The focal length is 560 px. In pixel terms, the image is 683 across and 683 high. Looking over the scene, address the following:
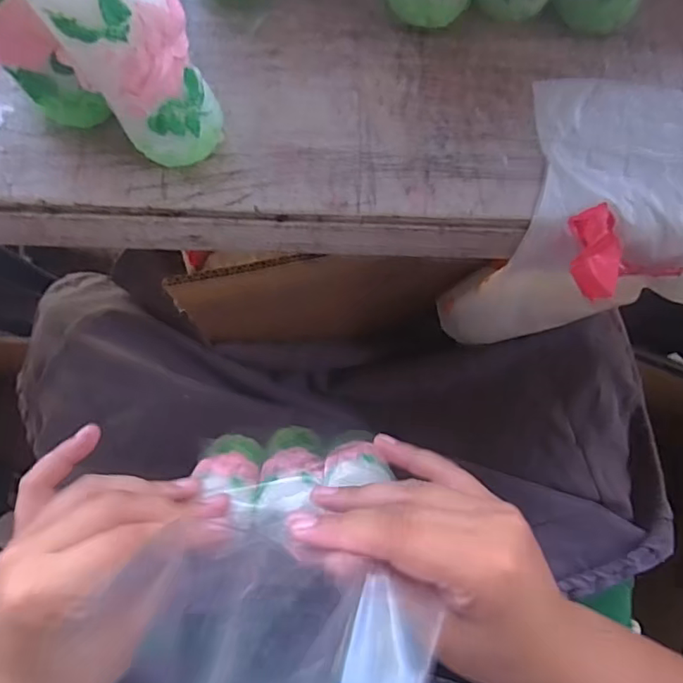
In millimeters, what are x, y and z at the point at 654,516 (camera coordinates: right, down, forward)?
(244, 136, 408)

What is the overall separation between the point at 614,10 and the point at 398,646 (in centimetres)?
29.7

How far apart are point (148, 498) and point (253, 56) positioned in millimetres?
211

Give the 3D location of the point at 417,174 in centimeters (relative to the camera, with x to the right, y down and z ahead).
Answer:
(3.7, -7.8, 27.8)

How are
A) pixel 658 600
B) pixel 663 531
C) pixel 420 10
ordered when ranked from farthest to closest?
pixel 658 600 > pixel 663 531 > pixel 420 10

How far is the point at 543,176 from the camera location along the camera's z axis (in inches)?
10.92

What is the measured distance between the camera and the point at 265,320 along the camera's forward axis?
1.523 feet

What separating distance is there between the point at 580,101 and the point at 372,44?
0.343 ft

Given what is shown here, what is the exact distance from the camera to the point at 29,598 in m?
0.221

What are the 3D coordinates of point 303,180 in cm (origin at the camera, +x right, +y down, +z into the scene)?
(-1.7, -7.4, 27.7)

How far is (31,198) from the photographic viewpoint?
0.897 feet

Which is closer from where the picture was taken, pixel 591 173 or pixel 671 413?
pixel 591 173

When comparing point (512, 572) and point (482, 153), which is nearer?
point (512, 572)

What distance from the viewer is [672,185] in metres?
0.274

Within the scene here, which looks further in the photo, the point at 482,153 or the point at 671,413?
the point at 671,413

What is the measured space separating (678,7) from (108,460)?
431mm

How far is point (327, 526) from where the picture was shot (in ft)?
0.719

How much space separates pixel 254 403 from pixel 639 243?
0.975 ft

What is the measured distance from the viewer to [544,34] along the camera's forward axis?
11.35 inches

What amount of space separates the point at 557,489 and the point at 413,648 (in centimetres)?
25.9

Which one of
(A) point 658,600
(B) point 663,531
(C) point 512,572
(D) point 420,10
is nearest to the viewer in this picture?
(C) point 512,572

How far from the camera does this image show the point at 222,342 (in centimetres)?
46.2

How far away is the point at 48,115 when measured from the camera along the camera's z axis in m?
0.267
